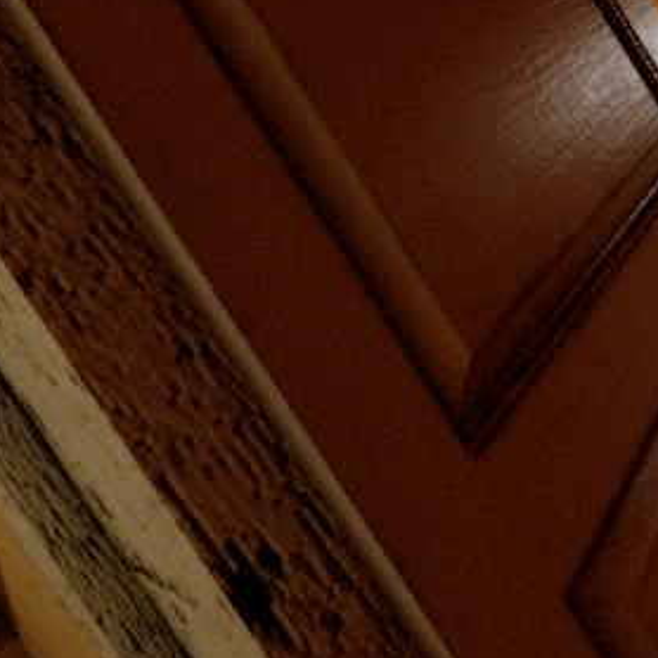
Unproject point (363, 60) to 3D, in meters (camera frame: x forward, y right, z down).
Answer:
(0.77, 0.03, -0.28)

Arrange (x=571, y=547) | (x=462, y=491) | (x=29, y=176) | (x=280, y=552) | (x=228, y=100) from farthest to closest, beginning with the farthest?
(x=571, y=547) → (x=462, y=491) → (x=228, y=100) → (x=280, y=552) → (x=29, y=176)

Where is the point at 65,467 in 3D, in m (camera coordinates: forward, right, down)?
(0.64, -0.22, 0.11)

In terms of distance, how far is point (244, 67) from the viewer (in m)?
0.69

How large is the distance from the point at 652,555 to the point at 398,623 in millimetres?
341

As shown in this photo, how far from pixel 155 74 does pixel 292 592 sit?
43 cm

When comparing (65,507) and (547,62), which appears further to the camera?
(547,62)

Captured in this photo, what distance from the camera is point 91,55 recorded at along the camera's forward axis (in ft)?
1.87

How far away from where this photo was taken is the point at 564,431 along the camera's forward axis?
81cm

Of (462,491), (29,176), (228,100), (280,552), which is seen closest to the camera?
(29,176)

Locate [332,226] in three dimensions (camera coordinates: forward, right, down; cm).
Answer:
(71, 0, -10)

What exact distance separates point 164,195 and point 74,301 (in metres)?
0.11

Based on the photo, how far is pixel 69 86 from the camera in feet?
1.85

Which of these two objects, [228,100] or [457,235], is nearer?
[228,100]

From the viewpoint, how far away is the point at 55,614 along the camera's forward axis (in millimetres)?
895

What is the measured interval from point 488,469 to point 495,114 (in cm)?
43

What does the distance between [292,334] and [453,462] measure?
196mm

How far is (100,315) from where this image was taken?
1.83 feet

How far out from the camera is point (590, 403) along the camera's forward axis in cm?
86

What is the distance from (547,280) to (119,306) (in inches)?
20.3

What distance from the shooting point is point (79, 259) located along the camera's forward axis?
0.56 metres

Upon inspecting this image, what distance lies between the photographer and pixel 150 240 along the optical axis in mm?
599

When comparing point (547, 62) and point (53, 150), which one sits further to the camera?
point (547, 62)
